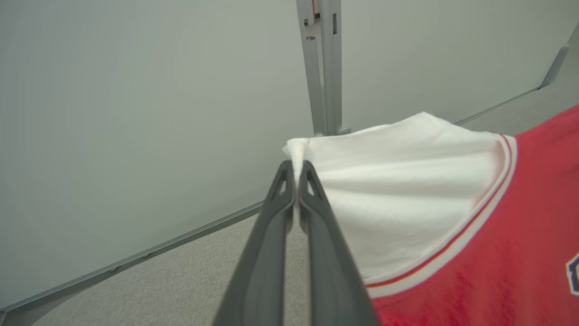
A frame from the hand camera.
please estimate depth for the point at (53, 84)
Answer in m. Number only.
0.337
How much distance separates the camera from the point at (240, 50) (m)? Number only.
0.394
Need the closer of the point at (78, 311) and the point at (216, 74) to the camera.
point at (78, 311)
